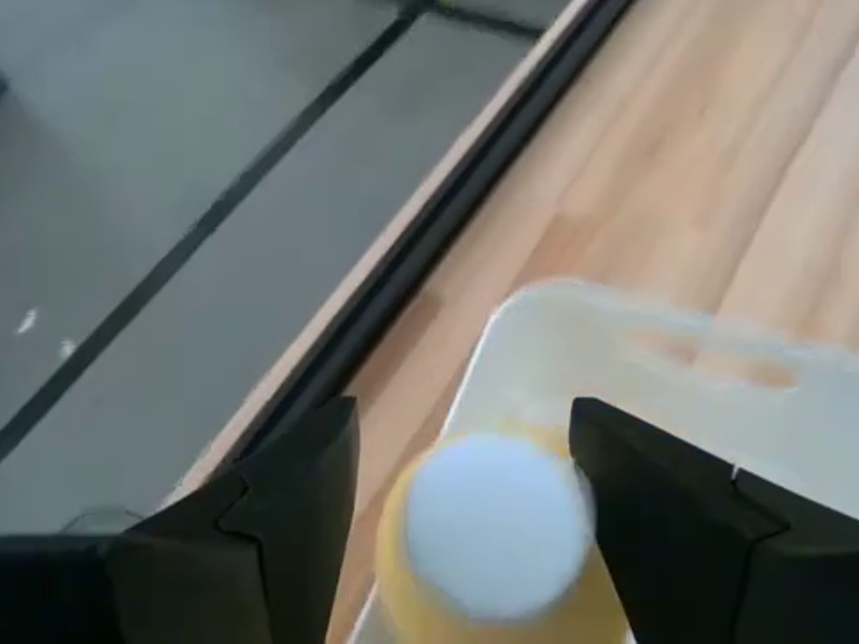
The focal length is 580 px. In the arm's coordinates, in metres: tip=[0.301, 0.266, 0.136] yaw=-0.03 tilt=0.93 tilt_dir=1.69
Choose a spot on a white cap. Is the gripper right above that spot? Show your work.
White cap: pixel (493, 519)
Spot straight below the gripper: (517, 567)
Gap right in the image ≈ 0.004 m
Gap up in the image ≈ -0.021 m (measured in the arm's xy plane; from this camera angle, the point appears above the landing spot)
Image right, in the arm's axes = (cos(yaw), sin(yaw)) = (cos(-0.03), sin(-0.03)) = (1.000, -0.030)
Image up, in the arm's axes = (-sin(yaw), cos(yaw)) = (0.030, 1.000)
Move = gap right * image right + gap up * image up = 0.004 * (1.000, -0.030) + (-0.021) * (0.030, 1.000) = (0.003, -0.021) m
New position = tip + move = (0.301, 0.266) + (0.003, -0.021) = (0.304, 0.245) m
Distance to move = sqrt(0.003^2 + (-0.021)^2) = 0.021 m
Lined up (within 0.02 m)? 0.021 >= 0.02, so no
